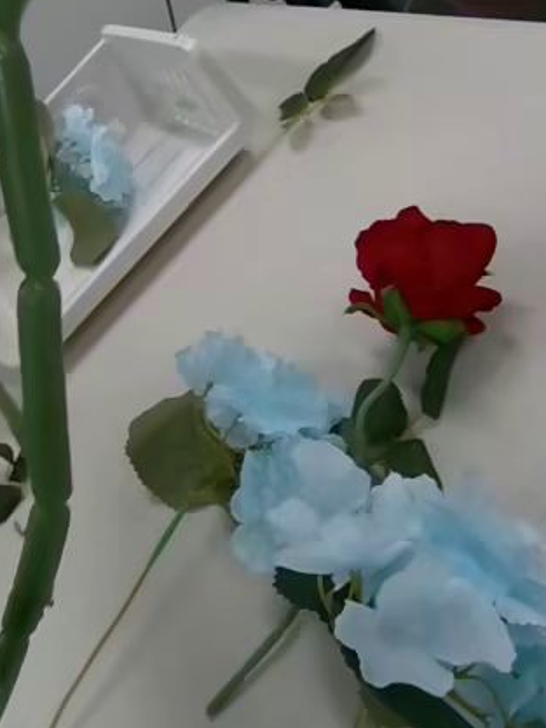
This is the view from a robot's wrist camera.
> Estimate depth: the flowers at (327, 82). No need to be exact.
About 67 cm.
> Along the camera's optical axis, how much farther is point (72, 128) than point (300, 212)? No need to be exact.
About 16 cm.
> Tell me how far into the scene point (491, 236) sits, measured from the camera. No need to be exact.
About 39 cm.
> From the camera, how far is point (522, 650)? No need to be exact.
About 26 cm.
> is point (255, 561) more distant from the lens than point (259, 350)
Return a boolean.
False
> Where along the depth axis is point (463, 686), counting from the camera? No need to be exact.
About 27 cm.
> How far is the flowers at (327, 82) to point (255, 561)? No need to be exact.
About 49 cm.
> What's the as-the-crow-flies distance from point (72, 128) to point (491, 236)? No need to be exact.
About 53 cm.
